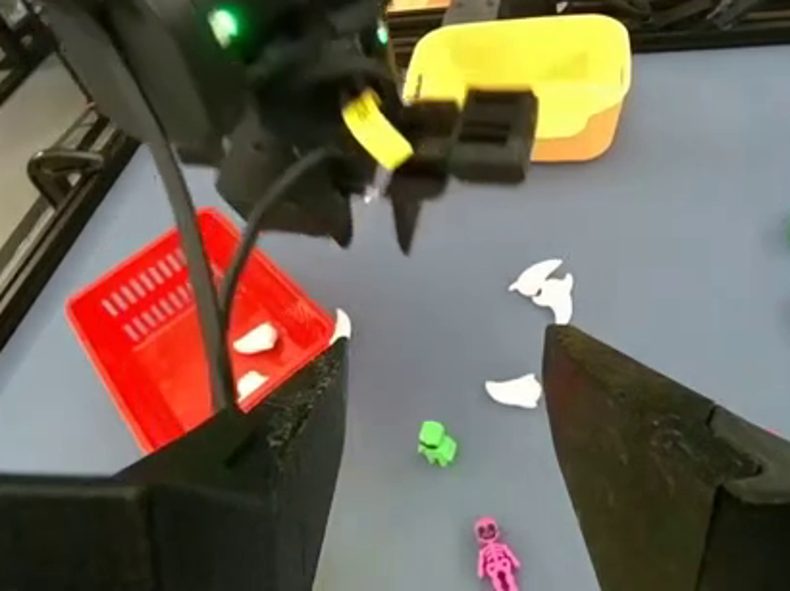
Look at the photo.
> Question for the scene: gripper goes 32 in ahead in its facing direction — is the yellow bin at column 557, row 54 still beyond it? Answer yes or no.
No
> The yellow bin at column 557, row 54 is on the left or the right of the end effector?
Right, I think.
